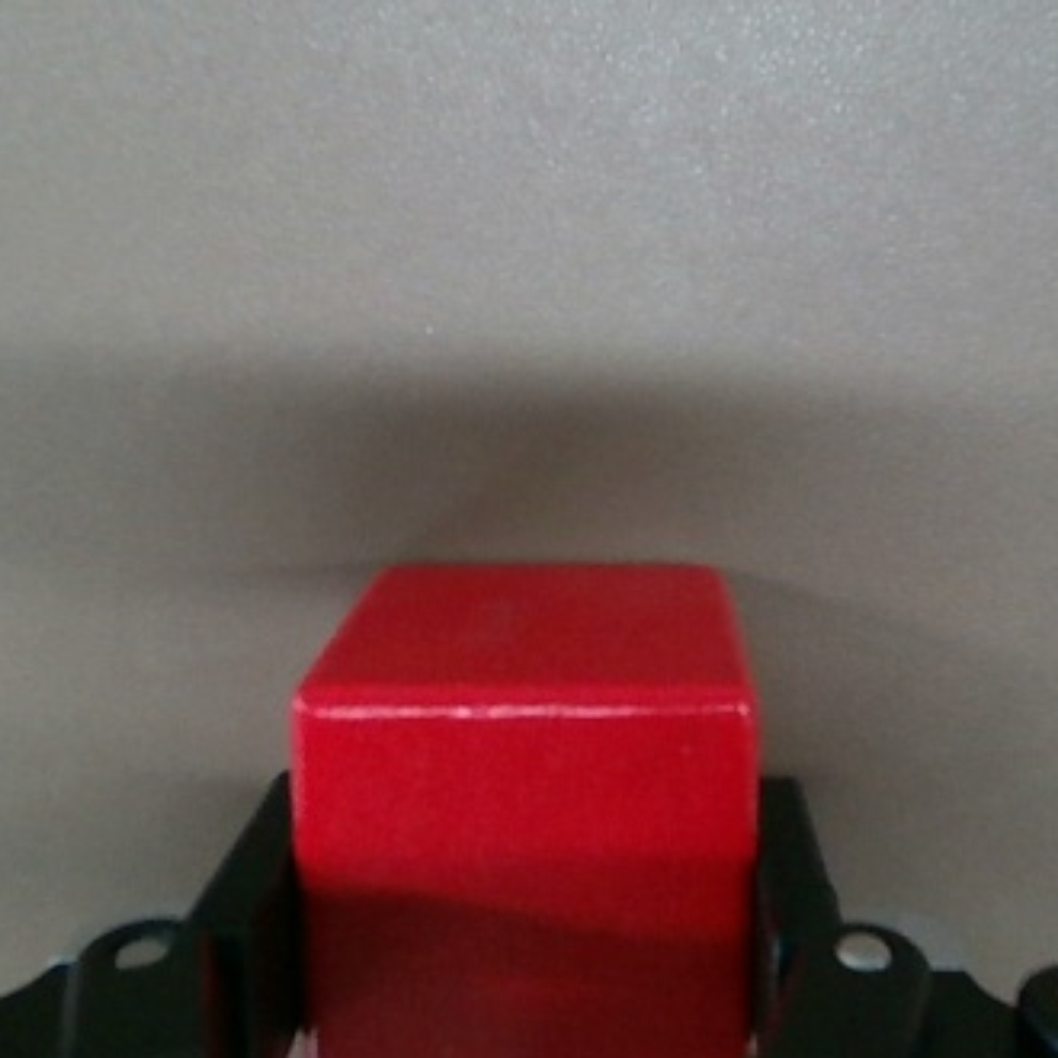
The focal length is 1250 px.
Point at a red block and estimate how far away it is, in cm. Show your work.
Pixel: (527, 742)
Endpoints: (296, 838), (755, 838)
Span in pixels = 755 − 296 = 459 px
Real span ≈ 4.8 cm
Distance = focal length × real span ÷ span in pixels = 1250 × 4.8 ÷ 459 = 13.1 cm
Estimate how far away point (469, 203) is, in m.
0.161
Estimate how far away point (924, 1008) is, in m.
0.108
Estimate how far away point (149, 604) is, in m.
0.168
